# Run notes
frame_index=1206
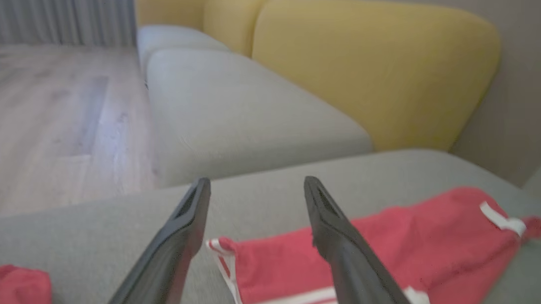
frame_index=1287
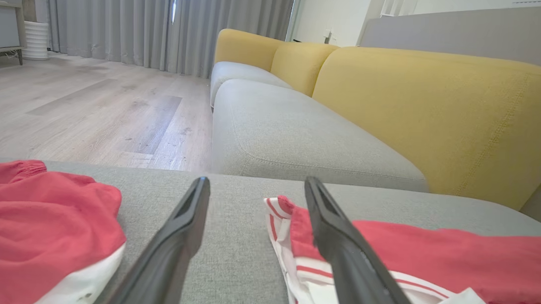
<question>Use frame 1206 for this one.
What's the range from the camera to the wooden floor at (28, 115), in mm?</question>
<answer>1135 millimetres.</answer>
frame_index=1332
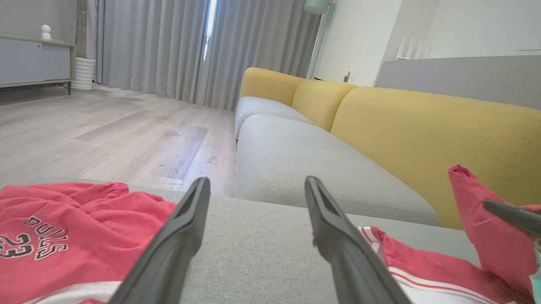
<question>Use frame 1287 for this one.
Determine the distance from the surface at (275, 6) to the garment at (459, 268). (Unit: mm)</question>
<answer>About 3610 millimetres apart.</answer>
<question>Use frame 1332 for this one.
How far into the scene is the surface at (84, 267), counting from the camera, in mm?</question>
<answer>It's about 186 millimetres away.</answer>
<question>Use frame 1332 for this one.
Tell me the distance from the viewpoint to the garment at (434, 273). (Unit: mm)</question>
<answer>Estimated at 281 millimetres.</answer>
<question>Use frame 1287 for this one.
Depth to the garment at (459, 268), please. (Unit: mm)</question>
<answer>Somewhere near 225 millimetres.</answer>
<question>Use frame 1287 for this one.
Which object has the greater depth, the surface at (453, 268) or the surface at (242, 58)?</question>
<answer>I think the surface at (242, 58).</answer>
